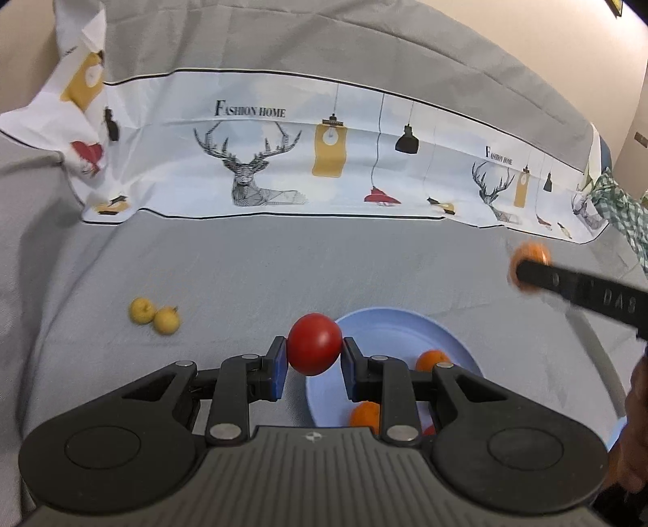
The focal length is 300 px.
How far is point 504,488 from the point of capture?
0.121 ft

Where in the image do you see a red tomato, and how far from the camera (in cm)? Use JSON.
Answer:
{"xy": [315, 343], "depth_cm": 14.1}

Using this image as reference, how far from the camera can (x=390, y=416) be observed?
0.221ft

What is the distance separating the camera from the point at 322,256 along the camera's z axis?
1.342ft

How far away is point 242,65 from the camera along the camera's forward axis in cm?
40.9

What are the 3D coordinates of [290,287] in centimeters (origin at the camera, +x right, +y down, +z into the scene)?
(-3.1, 1.8, 35.7)

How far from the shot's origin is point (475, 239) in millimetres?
533

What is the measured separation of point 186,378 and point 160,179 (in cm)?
46.6

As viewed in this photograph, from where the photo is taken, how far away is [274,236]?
415mm

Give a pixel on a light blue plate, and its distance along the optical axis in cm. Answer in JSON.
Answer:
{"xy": [385, 324], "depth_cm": 32.8}

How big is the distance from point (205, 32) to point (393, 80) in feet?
1.202

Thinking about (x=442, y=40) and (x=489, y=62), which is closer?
(x=442, y=40)

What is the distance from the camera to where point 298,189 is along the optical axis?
0.518 m

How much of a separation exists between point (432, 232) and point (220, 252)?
14.35 inches

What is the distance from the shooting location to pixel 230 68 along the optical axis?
0.405 metres

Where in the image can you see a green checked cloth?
(620, 207)

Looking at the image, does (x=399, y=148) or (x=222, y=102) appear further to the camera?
(x=399, y=148)

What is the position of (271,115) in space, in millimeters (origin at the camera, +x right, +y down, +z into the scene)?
(-80, -279, 481)

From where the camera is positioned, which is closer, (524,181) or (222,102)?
(222,102)

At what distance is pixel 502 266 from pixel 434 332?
0.921 feet

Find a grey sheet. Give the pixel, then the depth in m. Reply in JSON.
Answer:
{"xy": [251, 268], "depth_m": 0.365}
